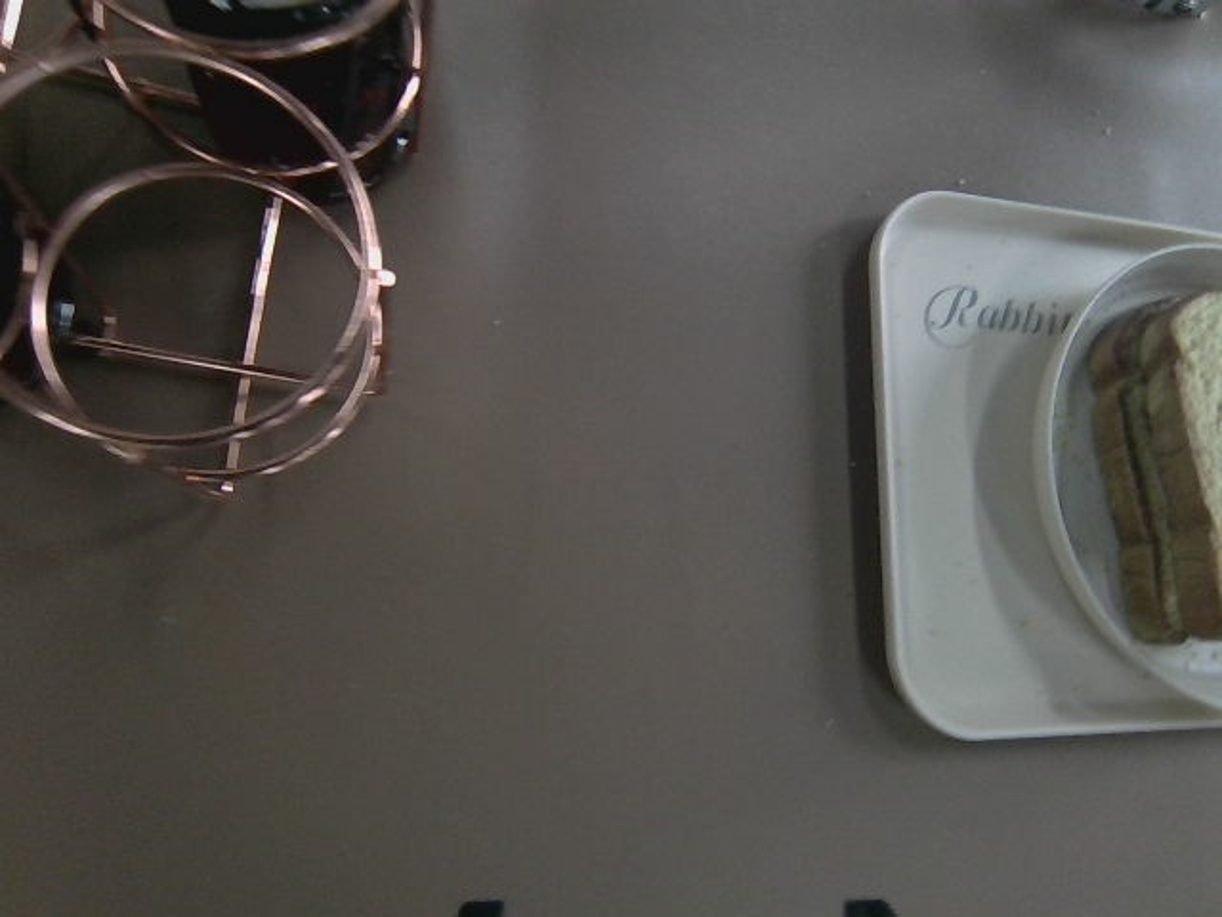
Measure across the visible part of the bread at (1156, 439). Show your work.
Real size ≈ 13.6 cm
Endpoints: (1156, 304), (1156, 642)
Size in the image = 642 - 304 = 338 px
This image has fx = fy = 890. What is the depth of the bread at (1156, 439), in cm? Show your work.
Depth = focal length × real size / size in the image = 890 × 13.6 / 338 = 35.8 cm
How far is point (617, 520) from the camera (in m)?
0.321
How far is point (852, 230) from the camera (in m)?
0.361
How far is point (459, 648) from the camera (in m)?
0.301
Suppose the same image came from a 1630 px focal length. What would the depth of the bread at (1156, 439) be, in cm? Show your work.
Depth = focal length × real size / size in the image = 1630 × 13.6 / 338 = 65.6 cm
